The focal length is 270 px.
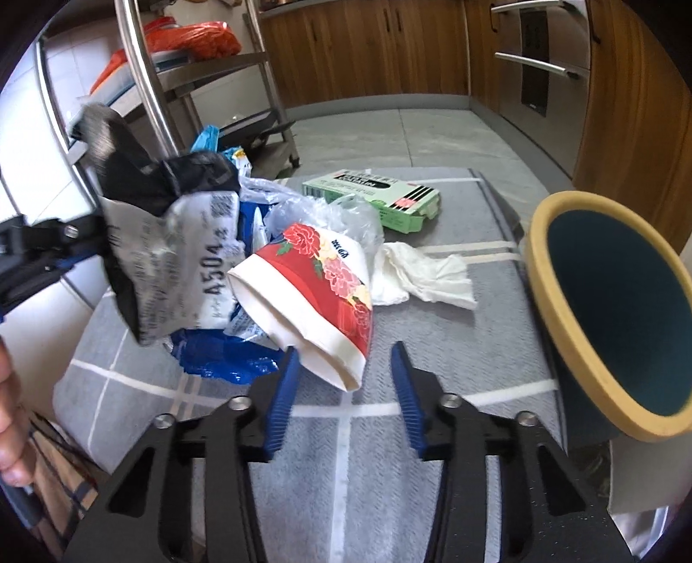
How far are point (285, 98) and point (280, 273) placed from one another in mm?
1690

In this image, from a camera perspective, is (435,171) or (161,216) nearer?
(161,216)

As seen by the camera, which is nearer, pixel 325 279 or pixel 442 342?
pixel 325 279

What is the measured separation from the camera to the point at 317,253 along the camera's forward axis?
0.134m

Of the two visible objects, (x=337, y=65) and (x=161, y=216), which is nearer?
(x=161, y=216)

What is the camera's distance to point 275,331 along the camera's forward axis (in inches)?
5.14

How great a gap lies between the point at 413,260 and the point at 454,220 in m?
0.080

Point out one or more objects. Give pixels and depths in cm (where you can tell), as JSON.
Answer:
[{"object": "blue plastic wrapper", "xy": [225, 364], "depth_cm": 13.8}, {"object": "green box", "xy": [376, 195], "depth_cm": 23.4}, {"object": "yellow-rimmed bin", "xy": [606, 303]}, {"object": "white tissue", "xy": [424, 277], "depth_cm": 18.8}, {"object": "crushed red flowered paper cup", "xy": [320, 299], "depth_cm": 12.4}]

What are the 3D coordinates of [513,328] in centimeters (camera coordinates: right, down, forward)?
(11.4, 2.9, 15.6)

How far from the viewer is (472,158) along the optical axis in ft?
2.590

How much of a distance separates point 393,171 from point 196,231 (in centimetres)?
27.1

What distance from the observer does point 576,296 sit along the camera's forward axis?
24.1 cm

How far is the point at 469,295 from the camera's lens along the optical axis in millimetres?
174

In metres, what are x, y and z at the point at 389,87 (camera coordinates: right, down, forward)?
(0.242, -1.130, 1.196)

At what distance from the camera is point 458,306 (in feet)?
0.586

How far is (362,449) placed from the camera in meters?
0.130

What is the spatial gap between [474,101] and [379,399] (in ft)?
5.279

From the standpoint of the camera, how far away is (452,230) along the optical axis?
0.227 metres
